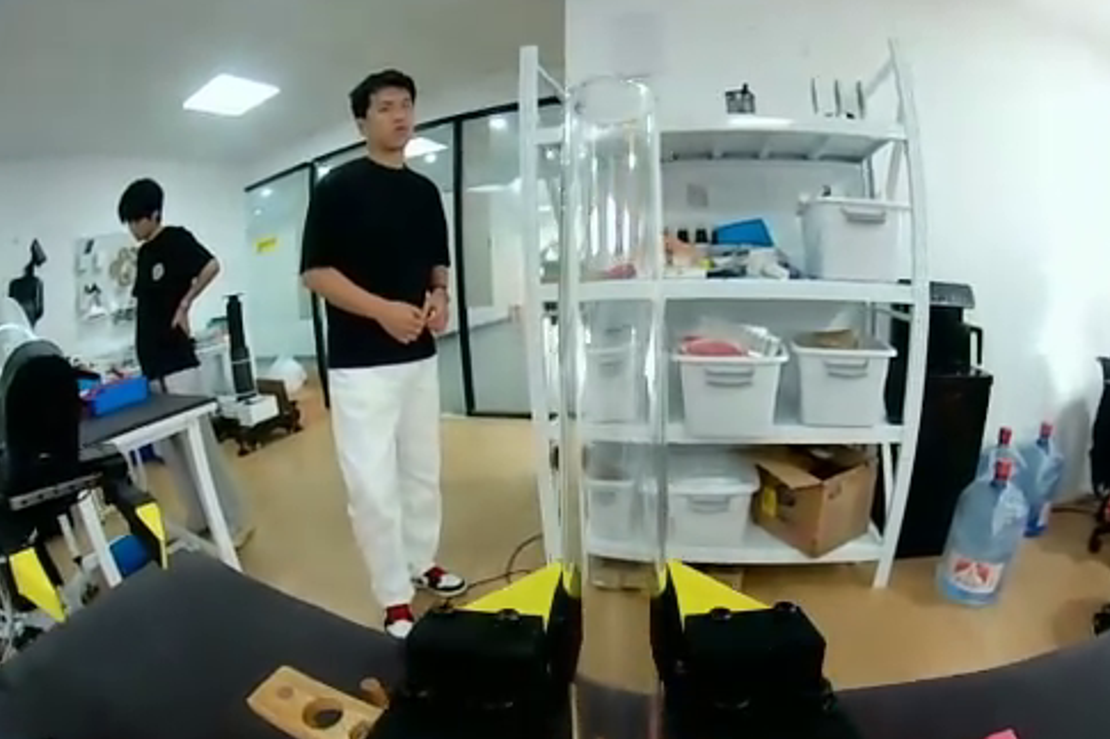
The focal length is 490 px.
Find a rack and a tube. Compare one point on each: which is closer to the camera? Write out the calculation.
Rack: pixel (870, 145), depth: about 123.7 cm
Tube: pixel (609, 303), depth: about 9.3 cm
Comparison: 9.3 < 123.7
Closer: tube
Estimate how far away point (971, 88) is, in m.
1.299
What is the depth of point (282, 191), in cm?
356.6
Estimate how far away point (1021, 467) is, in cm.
141.8
